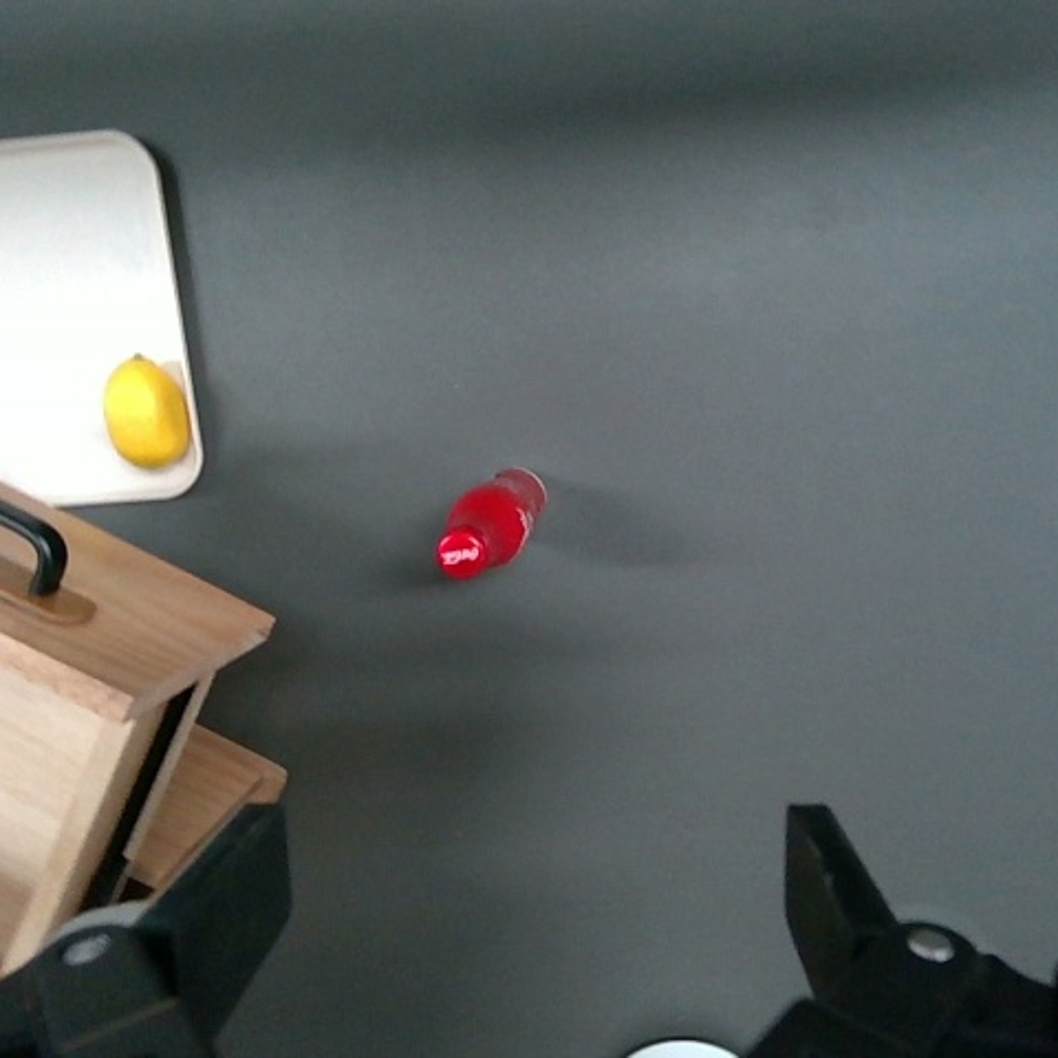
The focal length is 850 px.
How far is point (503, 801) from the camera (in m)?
0.704
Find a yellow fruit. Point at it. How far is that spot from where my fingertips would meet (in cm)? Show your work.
Where the fingertips would meet: at (528, 821), depth ≈ 15.5 cm
Yellow fruit: at (146, 408), depth ≈ 61.0 cm
Forward = object depth − fingertip depth = 61.0 − 15.5 = 45.5 cm
Right of the fingertips ≈ -30.4 cm
Down from the fingertips ≈ -14.1 cm
Total distance = √(forward² + right² + down²) = √(45.5² + (-30.4)² + (-14.1)²) = 56.5 cm
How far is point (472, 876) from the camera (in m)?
0.719
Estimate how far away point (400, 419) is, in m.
0.648
